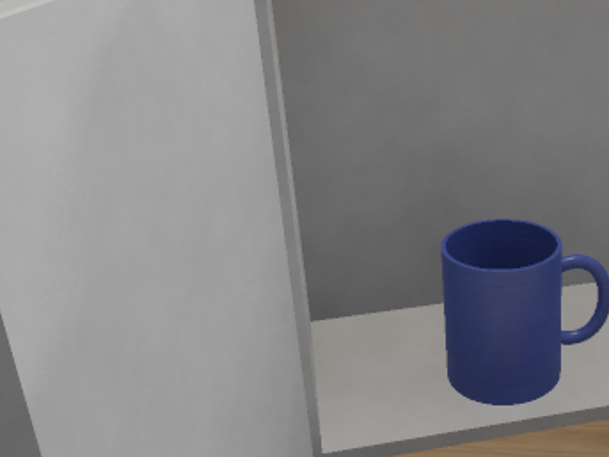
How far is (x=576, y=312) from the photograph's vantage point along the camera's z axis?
657 millimetres

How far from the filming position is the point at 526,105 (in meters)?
0.63

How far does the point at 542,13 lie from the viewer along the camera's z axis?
1.975 feet

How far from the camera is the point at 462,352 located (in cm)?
56.3

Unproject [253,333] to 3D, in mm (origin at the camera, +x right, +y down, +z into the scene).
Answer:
(-24, 51, 428)

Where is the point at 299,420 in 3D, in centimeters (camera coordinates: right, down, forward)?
(-0.2, 11.3, 51.2)

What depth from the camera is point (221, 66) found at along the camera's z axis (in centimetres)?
38.5

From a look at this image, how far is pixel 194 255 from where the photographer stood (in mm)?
356

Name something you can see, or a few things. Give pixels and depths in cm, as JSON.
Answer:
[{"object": "mug", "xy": [510, 308], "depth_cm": 53.0}]

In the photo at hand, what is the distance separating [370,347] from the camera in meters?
0.65

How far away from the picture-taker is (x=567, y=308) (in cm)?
66.3
